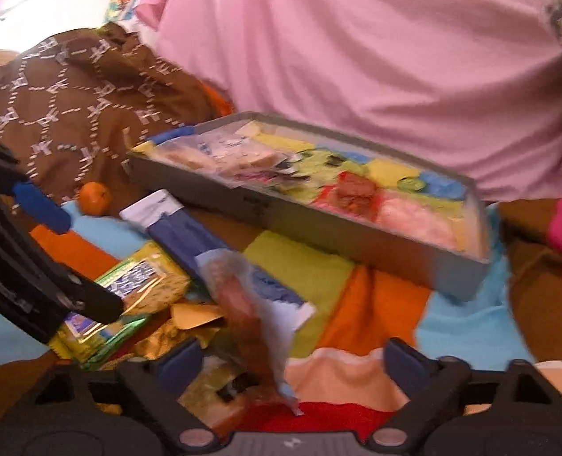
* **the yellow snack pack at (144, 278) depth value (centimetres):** 20.8
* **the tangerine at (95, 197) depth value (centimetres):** 28.6
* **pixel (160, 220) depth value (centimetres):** 25.1
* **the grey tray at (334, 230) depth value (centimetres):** 23.7
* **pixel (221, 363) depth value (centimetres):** 15.9
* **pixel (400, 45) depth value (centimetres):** 42.8
